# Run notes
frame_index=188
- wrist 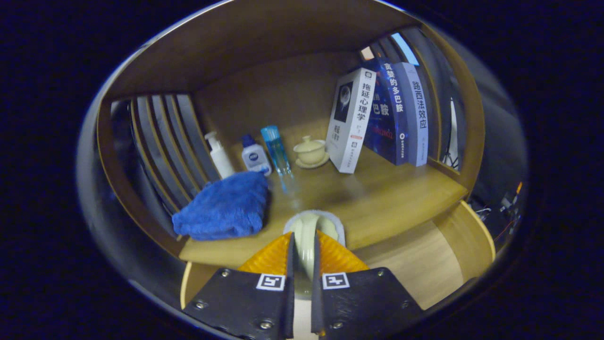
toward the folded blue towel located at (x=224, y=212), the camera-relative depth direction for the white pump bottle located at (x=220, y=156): closer
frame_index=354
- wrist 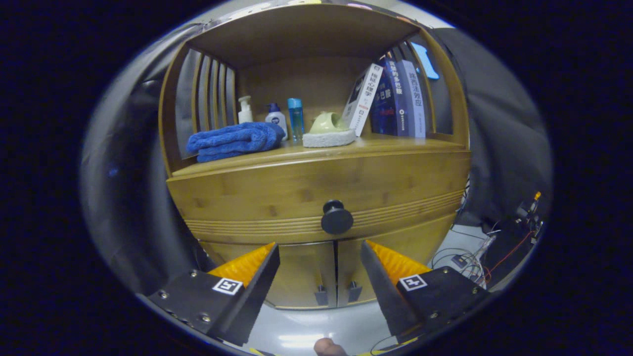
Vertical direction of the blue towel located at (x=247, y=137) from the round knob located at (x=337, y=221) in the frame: up
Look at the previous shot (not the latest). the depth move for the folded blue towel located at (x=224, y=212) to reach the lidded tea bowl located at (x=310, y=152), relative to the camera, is farther
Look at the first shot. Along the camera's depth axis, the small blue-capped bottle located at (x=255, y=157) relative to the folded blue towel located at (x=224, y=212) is farther.
